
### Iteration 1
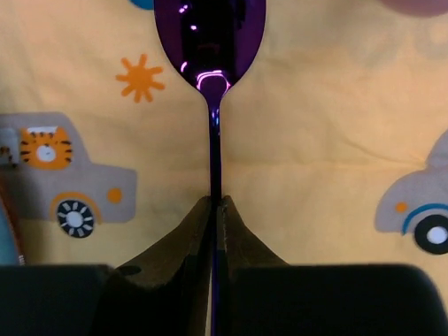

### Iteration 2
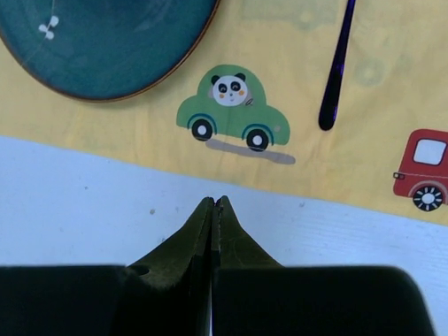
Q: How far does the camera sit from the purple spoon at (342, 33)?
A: 0.230 metres.
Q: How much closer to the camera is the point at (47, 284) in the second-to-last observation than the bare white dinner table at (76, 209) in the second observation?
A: 0.301 metres.
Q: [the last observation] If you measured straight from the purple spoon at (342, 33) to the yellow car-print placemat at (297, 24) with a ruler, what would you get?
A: 0.031 metres.
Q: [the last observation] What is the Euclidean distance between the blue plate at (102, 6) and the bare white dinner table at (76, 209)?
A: 0.184 metres.
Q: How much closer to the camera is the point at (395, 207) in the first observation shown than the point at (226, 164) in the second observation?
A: 0.132 metres.
